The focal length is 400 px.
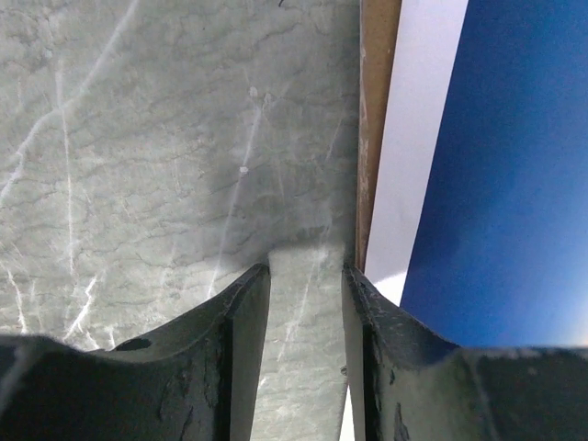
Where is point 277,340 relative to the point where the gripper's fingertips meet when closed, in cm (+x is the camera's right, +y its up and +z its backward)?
(-1.1, -3.5, -2.7)

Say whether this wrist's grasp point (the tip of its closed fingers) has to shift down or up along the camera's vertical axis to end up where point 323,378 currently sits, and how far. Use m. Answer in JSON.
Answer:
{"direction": "down", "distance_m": 0.059}

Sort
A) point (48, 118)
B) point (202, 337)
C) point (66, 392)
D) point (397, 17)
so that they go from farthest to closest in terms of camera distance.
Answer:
1. point (48, 118)
2. point (397, 17)
3. point (202, 337)
4. point (66, 392)

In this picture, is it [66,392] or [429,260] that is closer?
[66,392]

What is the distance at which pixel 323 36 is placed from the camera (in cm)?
10.5

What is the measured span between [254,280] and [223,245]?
0.101ft

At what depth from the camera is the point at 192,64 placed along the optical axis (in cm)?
11.0

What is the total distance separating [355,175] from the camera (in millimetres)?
128

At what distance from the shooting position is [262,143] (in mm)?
123

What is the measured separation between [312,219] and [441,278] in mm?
57

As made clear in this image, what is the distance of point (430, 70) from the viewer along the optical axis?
0.348 ft

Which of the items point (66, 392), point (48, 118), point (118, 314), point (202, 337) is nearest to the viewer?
point (66, 392)

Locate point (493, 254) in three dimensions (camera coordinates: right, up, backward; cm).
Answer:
(7.5, -1.3, -14.3)

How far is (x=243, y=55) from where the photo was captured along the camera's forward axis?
0.355 ft

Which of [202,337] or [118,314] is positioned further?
[118,314]

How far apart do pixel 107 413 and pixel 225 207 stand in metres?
0.10

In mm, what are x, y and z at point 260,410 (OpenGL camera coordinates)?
(-17, -100, -208)

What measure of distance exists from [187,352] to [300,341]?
11.4cm

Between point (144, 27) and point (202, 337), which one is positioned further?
point (144, 27)

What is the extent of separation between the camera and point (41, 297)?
16.1 cm

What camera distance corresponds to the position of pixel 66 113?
0.12 metres

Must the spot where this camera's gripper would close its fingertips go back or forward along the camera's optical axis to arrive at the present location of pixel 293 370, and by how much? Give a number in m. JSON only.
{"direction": "forward", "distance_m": 0.039}

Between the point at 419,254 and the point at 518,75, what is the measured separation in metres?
0.07

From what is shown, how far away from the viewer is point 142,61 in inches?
4.32

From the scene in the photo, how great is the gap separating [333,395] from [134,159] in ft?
0.49

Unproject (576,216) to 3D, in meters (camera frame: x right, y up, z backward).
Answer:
(0.100, 0.001, -0.133)

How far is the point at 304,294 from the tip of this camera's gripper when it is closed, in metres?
0.01
